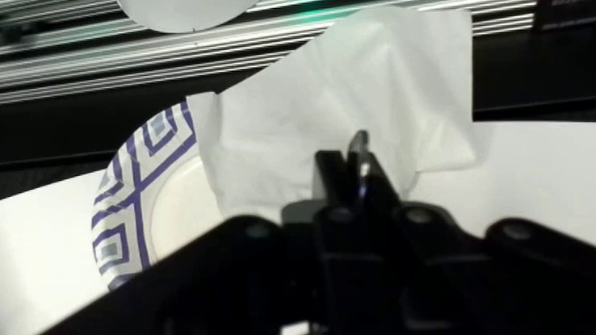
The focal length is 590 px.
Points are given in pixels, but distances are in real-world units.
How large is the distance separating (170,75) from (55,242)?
0.474ft

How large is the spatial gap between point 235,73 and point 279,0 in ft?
0.206

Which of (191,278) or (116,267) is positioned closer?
(191,278)

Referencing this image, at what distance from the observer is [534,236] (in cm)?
12.5

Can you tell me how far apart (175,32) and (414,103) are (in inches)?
6.69

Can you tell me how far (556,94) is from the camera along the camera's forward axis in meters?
0.368

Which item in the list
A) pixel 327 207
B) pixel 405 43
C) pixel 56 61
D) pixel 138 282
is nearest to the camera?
pixel 138 282

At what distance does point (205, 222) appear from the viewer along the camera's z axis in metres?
0.383

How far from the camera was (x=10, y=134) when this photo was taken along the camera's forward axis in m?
0.450

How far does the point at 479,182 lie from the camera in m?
0.360

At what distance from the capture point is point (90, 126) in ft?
1.426

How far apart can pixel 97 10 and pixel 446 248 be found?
40.8 cm

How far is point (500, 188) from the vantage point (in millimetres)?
356

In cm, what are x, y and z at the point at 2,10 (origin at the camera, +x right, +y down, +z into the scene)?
(-24.8, -13.2, 46.8)

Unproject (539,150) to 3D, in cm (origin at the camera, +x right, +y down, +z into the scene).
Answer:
(13.8, -1.1, 35.9)

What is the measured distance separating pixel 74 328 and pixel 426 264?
6.2cm

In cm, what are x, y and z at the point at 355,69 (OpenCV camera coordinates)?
(3.3, -5.7, 34.5)

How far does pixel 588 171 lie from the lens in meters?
0.349

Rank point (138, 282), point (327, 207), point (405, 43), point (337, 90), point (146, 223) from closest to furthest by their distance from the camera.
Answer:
point (138, 282) → point (327, 207) → point (405, 43) → point (337, 90) → point (146, 223)

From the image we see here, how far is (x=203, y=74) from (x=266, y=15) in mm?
69

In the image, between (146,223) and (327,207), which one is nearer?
(327,207)

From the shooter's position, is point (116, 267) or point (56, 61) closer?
point (116, 267)

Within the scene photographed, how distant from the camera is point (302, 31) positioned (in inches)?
15.13
